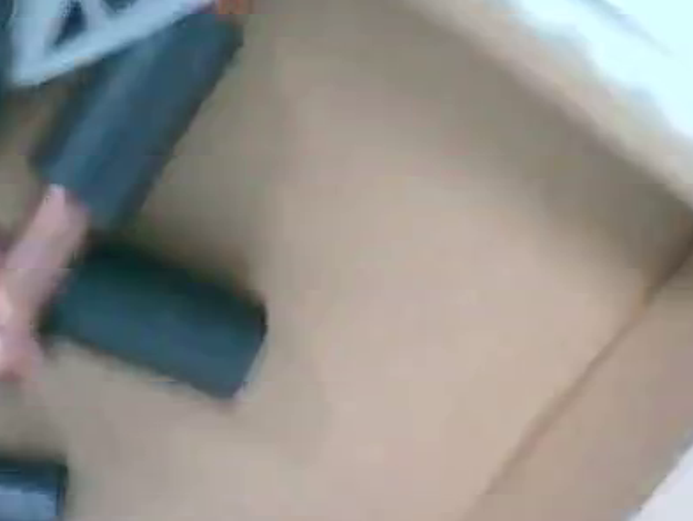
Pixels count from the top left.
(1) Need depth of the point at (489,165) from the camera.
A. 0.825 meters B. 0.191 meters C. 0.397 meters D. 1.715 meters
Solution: B. 0.191 meters
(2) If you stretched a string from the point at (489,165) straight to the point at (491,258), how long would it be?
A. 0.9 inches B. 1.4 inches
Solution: A. 0.9 inches
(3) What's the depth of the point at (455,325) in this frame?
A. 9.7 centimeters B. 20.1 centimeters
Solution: B. 20.1 centimeters
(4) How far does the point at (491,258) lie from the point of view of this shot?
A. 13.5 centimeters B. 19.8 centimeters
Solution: B. 19.8 centimeters
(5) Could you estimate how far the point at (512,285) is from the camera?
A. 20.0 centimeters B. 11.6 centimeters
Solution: A. 20.0 centimeters
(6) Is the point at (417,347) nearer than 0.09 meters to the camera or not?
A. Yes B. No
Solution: B. No
